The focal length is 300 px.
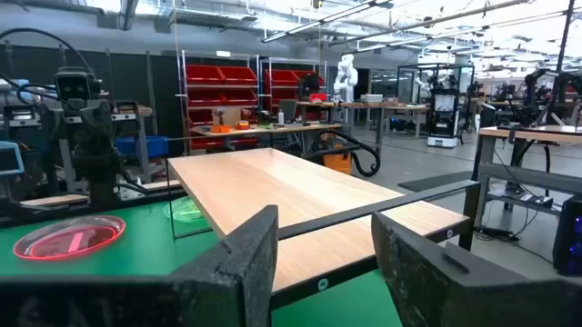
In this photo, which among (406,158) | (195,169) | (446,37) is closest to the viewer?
(195,169)

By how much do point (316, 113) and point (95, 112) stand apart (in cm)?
378.8

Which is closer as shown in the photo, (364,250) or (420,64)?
(364,250)

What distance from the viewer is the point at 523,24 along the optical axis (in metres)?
4.69

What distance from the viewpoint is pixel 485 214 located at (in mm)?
2529

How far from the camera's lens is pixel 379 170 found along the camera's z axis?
395.9 centimetres

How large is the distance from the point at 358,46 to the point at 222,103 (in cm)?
281.8

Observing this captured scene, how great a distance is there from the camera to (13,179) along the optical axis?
2146mm

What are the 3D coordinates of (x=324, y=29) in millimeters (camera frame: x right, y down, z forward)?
(556, -2375, 5144)

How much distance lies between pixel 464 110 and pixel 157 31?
208.91 inches

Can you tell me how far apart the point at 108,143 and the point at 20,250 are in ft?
0.79

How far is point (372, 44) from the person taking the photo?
529.3 centimetres

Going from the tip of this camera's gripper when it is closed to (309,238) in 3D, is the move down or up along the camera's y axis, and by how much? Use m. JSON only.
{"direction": "down", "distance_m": 0.036}

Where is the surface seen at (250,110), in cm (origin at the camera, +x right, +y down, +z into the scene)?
(-52.5, -68.7, 370.2)

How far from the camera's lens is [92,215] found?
2.049ft

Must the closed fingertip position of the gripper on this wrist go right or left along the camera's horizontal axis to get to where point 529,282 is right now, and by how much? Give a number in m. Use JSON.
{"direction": "right", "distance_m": 0.024}

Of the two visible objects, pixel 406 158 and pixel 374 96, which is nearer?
pixel 374 96

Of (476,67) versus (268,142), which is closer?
(268,142)

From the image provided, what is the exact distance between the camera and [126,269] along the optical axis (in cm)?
42.9

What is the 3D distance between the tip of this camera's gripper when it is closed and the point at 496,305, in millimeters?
66

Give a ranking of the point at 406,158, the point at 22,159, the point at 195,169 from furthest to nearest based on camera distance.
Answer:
the point at 406,158
the point at 22,159
the point at 195,169

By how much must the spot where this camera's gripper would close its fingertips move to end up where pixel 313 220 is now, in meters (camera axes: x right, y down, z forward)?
(0.007, 0.027, 0.137)

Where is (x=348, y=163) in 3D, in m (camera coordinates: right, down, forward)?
(0.646, -0.024, 3.392)

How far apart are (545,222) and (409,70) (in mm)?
3709

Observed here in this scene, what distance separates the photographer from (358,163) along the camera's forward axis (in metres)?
3.69

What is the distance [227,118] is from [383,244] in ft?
10.83

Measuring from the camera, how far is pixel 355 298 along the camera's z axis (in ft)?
1.20
